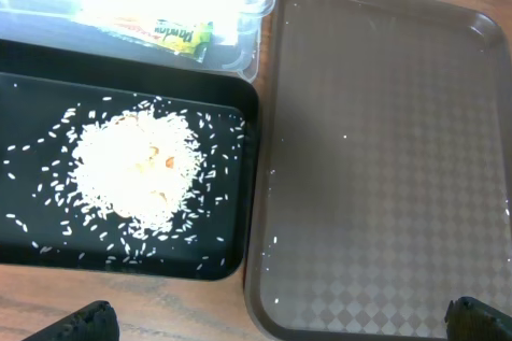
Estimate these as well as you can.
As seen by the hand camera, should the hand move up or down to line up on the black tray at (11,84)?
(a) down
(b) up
b
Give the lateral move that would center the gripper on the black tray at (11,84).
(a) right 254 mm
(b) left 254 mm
b
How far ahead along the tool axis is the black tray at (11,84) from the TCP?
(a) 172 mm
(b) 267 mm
b
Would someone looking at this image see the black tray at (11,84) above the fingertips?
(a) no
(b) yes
b
